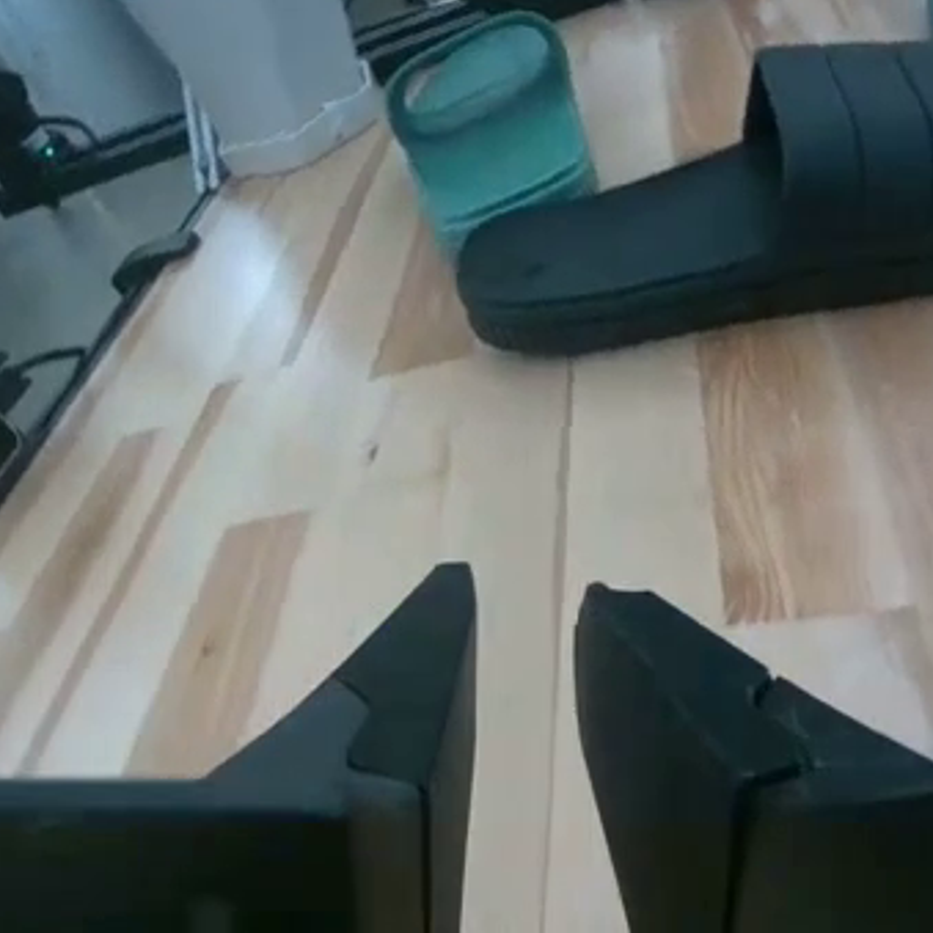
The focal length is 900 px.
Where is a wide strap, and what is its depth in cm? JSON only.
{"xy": [879, 130], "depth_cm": 27.3}
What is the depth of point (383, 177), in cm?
54.7
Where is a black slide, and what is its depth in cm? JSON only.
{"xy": [915, 177], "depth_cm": 27.0}
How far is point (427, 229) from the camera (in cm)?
46.5
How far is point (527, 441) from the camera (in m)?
0.310
